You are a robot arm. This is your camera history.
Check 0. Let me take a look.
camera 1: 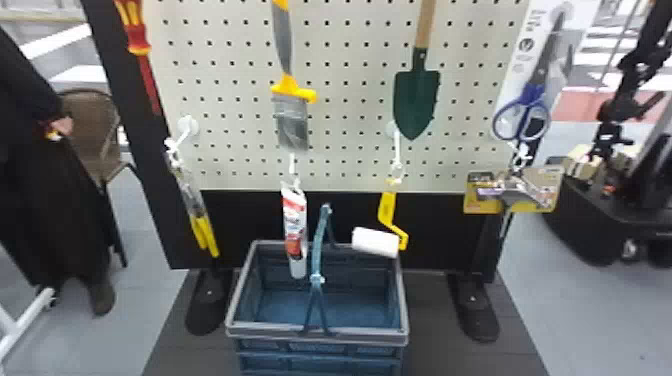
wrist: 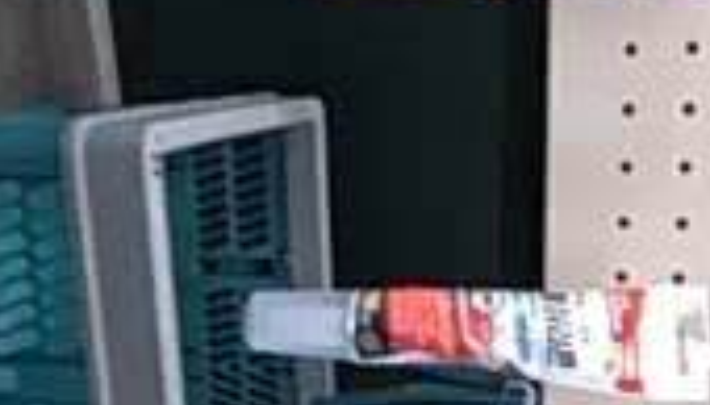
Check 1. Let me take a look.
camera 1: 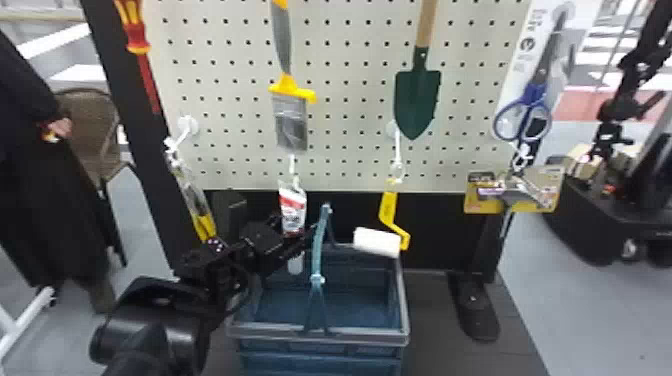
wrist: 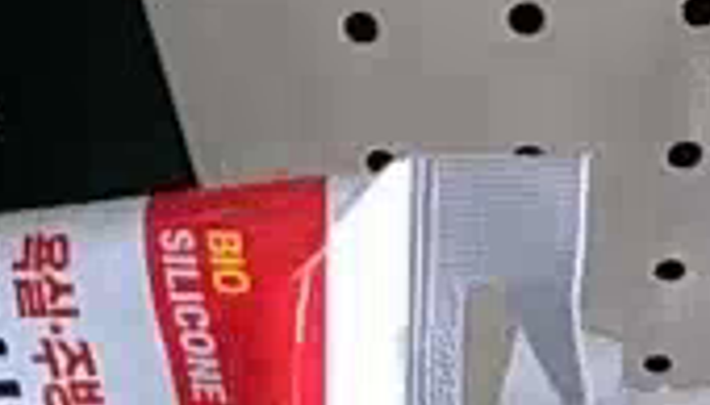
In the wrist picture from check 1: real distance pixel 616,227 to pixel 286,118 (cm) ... 7.0
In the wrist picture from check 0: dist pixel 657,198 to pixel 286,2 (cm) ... 23.6
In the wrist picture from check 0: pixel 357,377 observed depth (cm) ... 54.3
